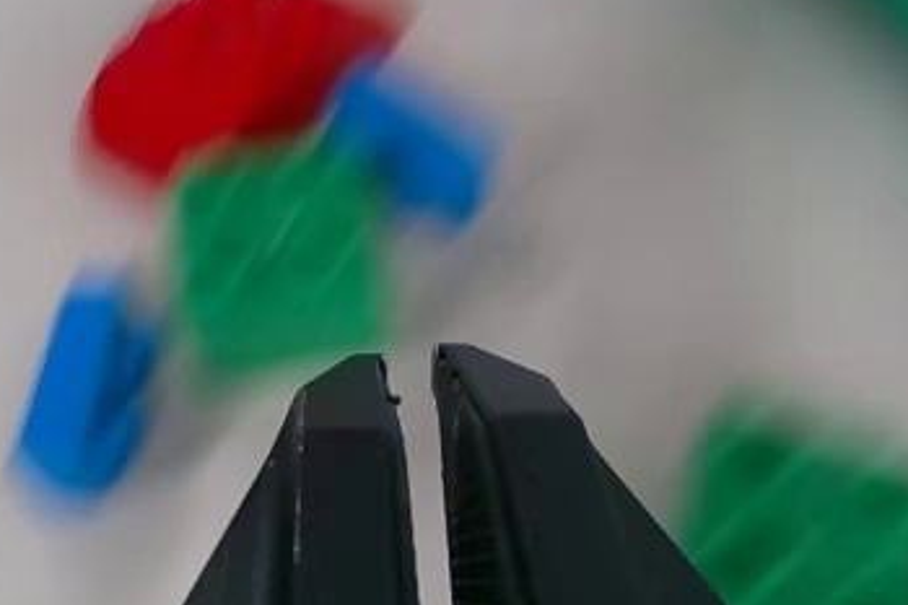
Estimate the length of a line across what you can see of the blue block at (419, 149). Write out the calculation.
True size ≈ 3.2 cm
Edge pixels: (335, 93), (484, 193)
Apparent size = √((484 - 335)² + (193 - 93)²) = 179 px
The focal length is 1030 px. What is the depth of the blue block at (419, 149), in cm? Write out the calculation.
Depth = focal length × true size / apparent size = 1030 × 3.2 / 179 = 18.4 cm
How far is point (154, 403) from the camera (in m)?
0.18
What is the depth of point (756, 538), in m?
0.14
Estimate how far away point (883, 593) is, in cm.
13.1
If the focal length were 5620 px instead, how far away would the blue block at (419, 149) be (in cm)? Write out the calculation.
Depth = focal length × true size / apparent size = 5620 × 3.2 / 179 = 100.5 cm
